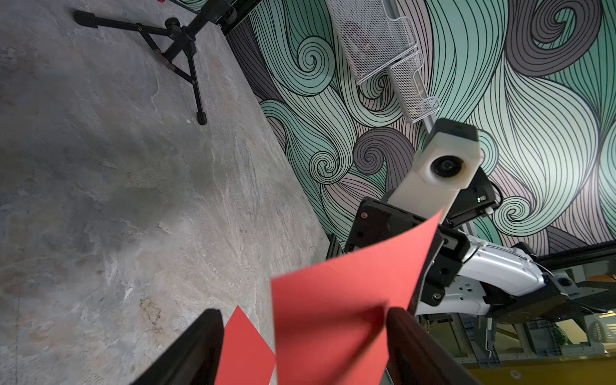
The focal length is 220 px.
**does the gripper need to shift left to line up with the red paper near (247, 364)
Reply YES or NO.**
YES.

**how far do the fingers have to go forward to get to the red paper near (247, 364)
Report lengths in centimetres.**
11.5

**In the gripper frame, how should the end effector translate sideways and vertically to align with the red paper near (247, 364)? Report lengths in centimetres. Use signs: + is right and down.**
[-8.3, 25.9]

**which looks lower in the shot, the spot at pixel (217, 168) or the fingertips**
The fingertips.

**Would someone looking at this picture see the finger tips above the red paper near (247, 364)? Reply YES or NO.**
YES.

